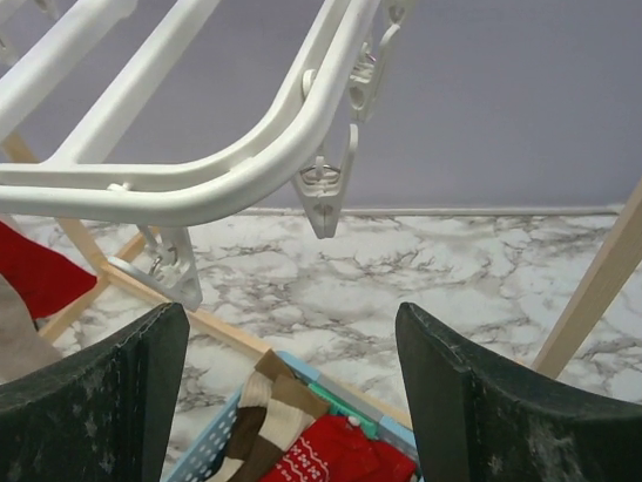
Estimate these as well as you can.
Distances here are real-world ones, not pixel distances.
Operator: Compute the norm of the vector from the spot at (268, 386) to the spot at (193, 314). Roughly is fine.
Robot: 17 cm.
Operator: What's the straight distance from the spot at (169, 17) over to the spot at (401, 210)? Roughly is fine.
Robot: 58 cm.
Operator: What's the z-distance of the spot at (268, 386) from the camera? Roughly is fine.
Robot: 50 cm.
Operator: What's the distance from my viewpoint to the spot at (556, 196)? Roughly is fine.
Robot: 72 cm.
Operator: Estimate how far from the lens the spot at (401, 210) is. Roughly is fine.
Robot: 76 cm.
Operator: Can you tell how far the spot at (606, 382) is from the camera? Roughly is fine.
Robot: 54 cm.
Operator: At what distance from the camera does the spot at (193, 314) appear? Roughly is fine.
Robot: 61 cm.
